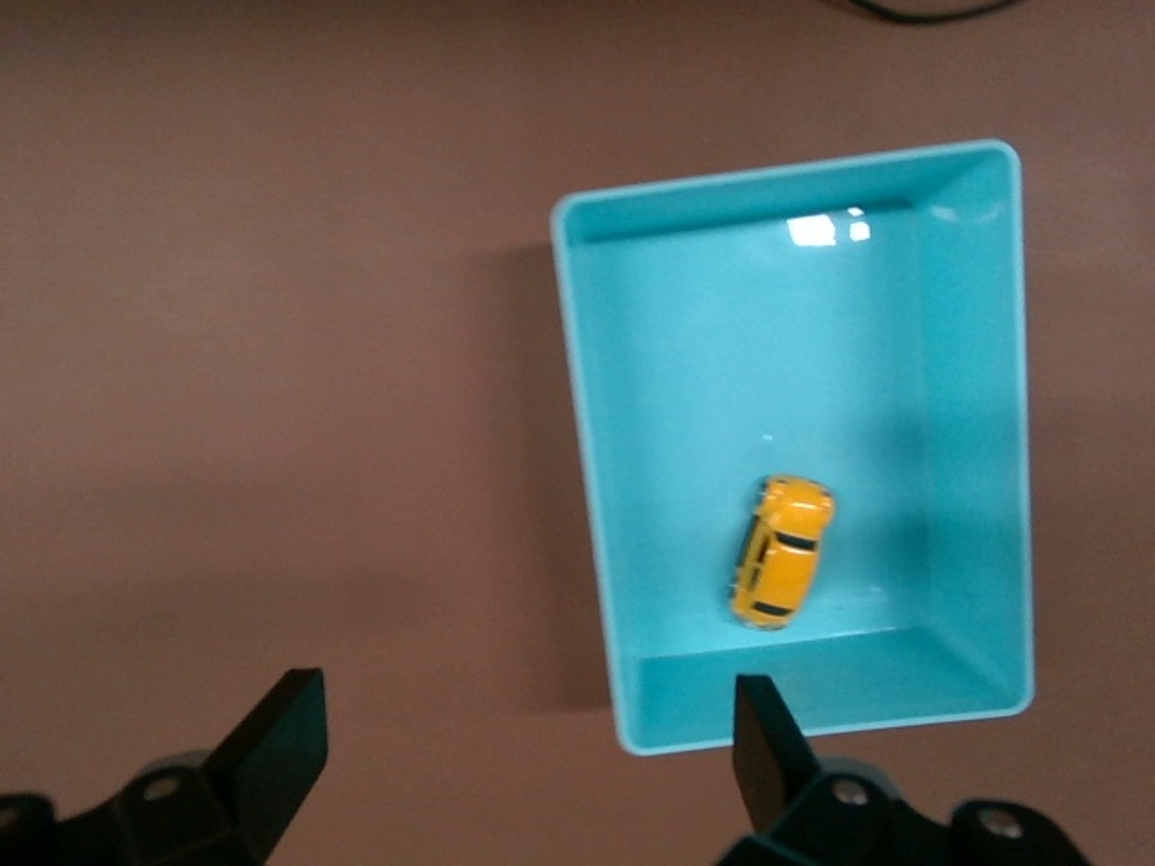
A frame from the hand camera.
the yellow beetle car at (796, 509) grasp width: 4.8 centimeters.
